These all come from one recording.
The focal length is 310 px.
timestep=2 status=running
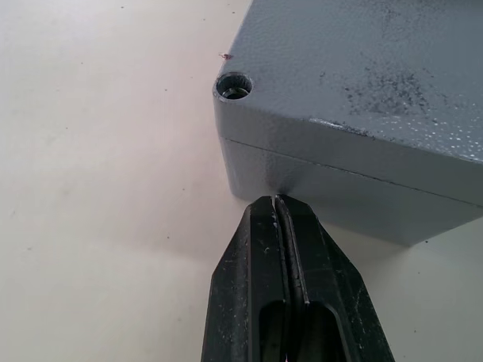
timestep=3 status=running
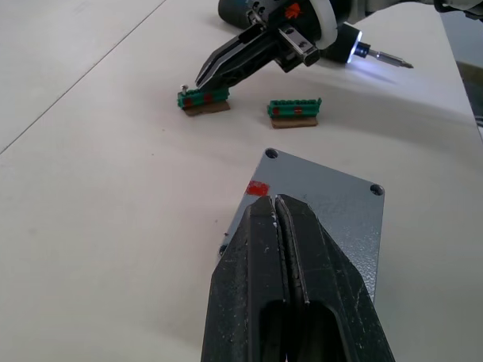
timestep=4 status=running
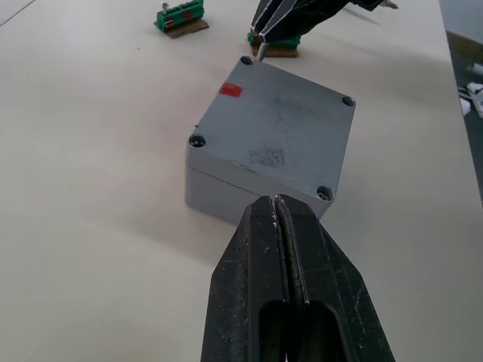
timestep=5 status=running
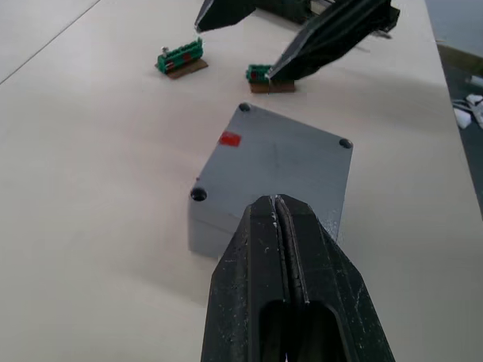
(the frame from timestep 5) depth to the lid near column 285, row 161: 155 mm
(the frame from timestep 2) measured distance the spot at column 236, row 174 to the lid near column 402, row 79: 44 mm
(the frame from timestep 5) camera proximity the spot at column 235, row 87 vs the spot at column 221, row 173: the spot at column 221, row 173
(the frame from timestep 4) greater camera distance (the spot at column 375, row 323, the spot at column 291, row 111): the spot at column 291, row 111
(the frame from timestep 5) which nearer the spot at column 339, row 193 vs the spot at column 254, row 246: the spot at column 254, row 246
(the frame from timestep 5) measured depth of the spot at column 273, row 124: 165 mm
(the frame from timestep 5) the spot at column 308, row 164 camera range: 157 mm
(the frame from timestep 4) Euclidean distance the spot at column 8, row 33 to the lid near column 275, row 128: 199 mm
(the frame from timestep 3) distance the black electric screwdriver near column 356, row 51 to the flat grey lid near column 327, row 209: 244 mm
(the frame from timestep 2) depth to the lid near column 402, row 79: 63 mm
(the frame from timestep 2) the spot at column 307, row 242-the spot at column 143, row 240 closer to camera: the spot at column 307, row 242
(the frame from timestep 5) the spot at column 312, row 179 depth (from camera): 151 mm
